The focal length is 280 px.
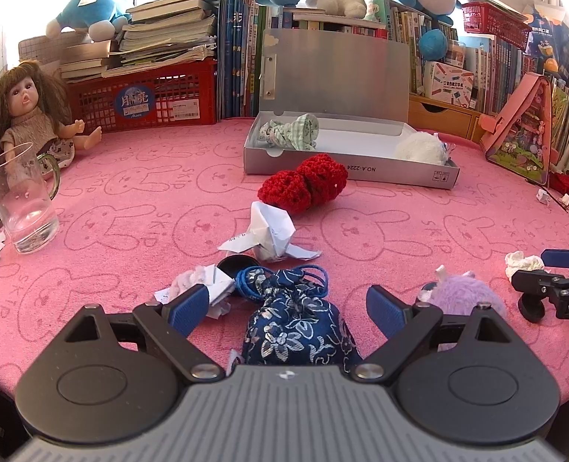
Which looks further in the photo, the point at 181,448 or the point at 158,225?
the point at 158,225

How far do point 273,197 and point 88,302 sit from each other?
0.187m

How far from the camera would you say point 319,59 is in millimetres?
490

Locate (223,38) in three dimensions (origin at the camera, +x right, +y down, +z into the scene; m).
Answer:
(-0.125, -0.388, 0.455)

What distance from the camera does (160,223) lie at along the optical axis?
0.851 feet

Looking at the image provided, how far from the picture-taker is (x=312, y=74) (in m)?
0.502

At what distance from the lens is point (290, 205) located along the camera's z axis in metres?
0.255

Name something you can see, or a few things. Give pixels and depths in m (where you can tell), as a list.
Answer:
- glass mug (24, 202)
- red basket (147, 98): 0.505 m
- dark blue floral pouch (300, 324): 0.126 m
- doll (32, 109)

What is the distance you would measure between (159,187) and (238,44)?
0.360 metres

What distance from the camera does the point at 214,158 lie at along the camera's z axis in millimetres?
389

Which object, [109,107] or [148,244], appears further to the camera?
[109,107]

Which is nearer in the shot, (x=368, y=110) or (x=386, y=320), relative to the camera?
(x=386, y=320)

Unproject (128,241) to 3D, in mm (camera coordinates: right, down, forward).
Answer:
(-148, 11, 235)

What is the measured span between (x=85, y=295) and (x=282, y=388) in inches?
8.01

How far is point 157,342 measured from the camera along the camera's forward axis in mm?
71

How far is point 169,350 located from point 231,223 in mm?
202

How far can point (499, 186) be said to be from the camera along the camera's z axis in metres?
0.387

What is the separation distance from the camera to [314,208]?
0.958 ft
